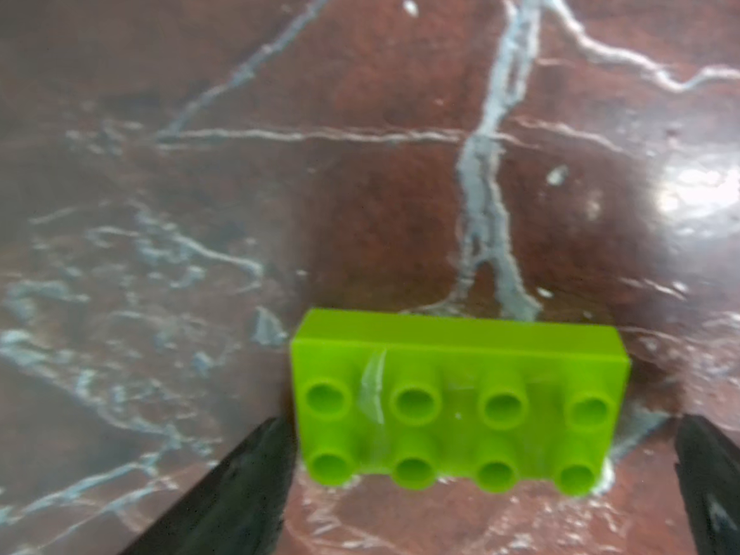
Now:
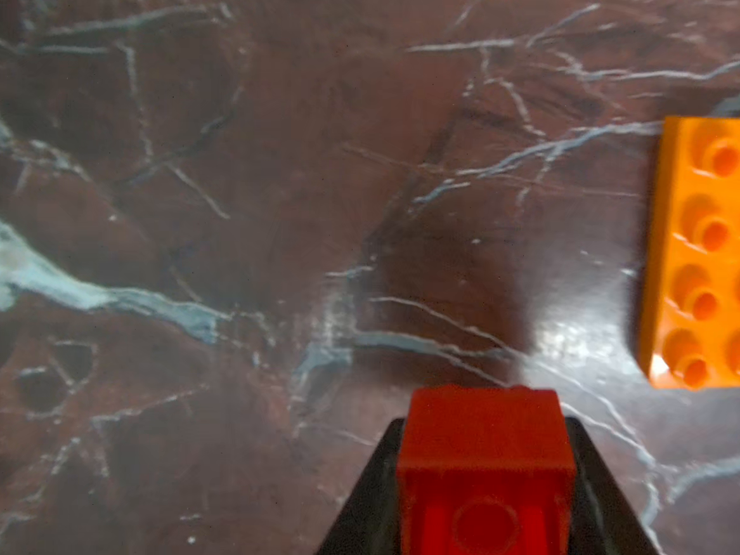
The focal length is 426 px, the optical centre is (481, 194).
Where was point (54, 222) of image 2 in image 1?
out of view
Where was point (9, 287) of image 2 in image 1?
out of view
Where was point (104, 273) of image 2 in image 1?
out of view
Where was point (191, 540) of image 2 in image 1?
out of view
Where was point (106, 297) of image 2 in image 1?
out of view
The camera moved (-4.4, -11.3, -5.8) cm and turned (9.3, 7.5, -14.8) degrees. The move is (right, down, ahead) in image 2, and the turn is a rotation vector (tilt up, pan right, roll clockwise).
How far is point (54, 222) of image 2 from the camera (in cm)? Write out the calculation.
In image 1: out of view, so can't triangulate
Depth ≈ 9.9 cm
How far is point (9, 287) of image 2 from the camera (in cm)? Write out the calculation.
In image 1: out of view, so can't triangulate
Depth ≈ 10.1 cm
